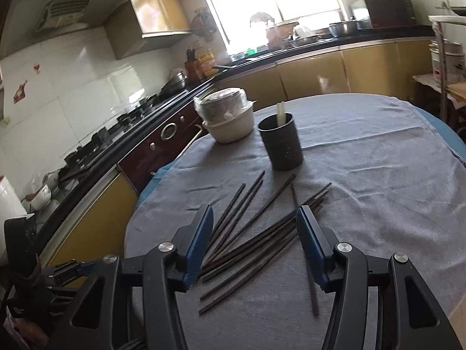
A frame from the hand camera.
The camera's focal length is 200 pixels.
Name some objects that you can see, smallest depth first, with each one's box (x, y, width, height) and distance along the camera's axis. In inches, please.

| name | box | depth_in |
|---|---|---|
| dark wooden chopstick | [290, 183, 29, 134] | 7.1 |
| dark wooden chopstick | [198, 198, 124, 117] | 10.8 |
| dark wooden chopstick | [199, 183, 131, 94] | 11.2 |
| dark gray cup | [257, 113, 46, 58] | 15.5 |
| black gas stove | [59, 93, 113, 91] | 23.4 |
| white plastic container | [203, 102, 51, 42] | 24.2 |
| metal bowl | [329, 20, 28, 18] | 48.3 |
| metal bowl | [290, 35, 29, 12] | 48.7 |

